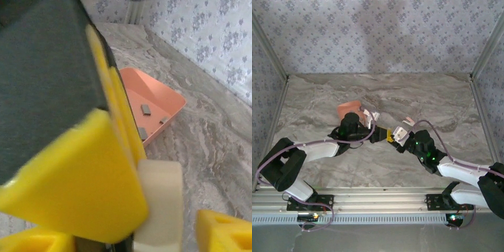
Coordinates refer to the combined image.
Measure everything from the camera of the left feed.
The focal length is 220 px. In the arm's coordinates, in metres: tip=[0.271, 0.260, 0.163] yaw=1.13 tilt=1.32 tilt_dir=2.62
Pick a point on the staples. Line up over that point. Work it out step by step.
Staples: at (145, 108)
Going straight down, the gripper lands at: (143, 221)
Offset right in the image: about 0.047 m
Offset up in the image: about 0.290 m
Image right, in the arm's axes = (cos(yaw), sin(yaw)) = (cos(1.13), sin(1.13)) = (0.427, 0.904)
Image up, in the arm's axes = (-sin(yaw), cos(yaw)) = (-0.904, 0.427)
Move = offset right * image right + offset up * image up = 0.047 * (0.427, 0.904) + 0.290 * (-0.904, 0.427) = (-0.242, 0.166) m
Target = tip + move = (0.271, 0.260) + (-0.242, 0.166) = (0.029, 0.426) m
Distance to move = sqrt((-0.242)^2 + 0.166^2) = 0.293 m
Lined up already (within 0.02 m)? 0.293 >= 0.02, so no
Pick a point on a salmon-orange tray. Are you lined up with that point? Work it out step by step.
Salmon-orange tray: at (129, 83)
Going straight down, the gripper lands at: (143, 221)
Offset right in the image: about 0.013 m (measured parallel to the ground, though from here the point appears left of the landing spot)
Offset up in the image: about 0.348 m
Image right, in the arm's axes = (cos(yaw), sin(yaw)) = (cos(1.13), sin(1.13)) = (0.427, 0.904)
Image up, in the arm's axes = (-sin(yaw), cos(yaw)) = (-0.904, 0.427)
Move = offset right * image right + offset up * image up = 0.013 * (0.427, 0.904) + 0.348 * (-0.904, 0.427) = (-0.309, 0.160) m
Target = tip + move = (0.271, 0.260) + (-0.309, 0.160) = (-0.038, 0.420) m
Distance to move = sqrt((-0.309)^2 + 0.160^2) = 0.348 m
Lined up (within 0.02 m)? 0.348 >= 0.02, so no
